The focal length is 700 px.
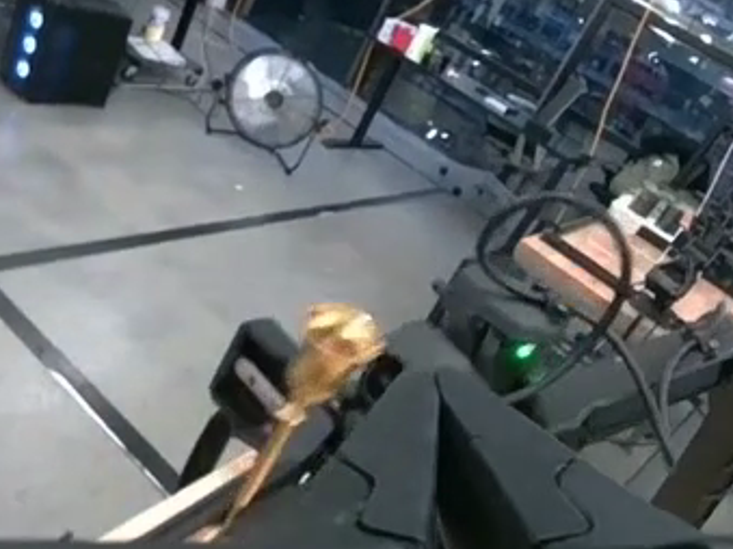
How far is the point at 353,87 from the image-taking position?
527.6 centimetres

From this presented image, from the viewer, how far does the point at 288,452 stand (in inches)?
13.82

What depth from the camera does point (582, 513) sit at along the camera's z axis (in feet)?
0.204

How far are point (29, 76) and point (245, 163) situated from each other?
1260 millimetres

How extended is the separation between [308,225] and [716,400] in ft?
11.102

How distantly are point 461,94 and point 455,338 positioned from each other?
4785mm

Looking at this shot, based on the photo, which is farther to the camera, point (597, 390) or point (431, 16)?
point (431, 16)

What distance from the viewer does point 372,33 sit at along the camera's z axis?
513.0 cm

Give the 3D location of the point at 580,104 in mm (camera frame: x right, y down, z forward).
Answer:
(1426, -1130, 4656)

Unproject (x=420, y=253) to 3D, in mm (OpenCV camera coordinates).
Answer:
(335, -127, 4342)

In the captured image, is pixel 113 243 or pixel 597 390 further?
pixel 113 243

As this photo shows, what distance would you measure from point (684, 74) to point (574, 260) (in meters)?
2.850

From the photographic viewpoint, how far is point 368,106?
5.266 meters

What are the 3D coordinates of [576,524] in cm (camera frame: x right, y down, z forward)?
(1.8, 2.2, 6.0)

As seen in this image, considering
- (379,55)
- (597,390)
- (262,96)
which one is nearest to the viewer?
(597,390)

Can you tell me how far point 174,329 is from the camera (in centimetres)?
252.4

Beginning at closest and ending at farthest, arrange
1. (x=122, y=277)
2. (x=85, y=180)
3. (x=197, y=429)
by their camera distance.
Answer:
1. (x=197, y=429)
2. (x=122, y=277)
3. (x=85, y=180)

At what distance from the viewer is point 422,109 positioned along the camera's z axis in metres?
5.300

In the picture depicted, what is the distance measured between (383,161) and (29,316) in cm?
367.5

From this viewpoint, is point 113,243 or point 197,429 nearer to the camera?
point 197,429

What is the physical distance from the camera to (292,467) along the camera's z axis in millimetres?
347

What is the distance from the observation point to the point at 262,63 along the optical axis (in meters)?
4.127

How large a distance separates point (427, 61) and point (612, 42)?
1261mm
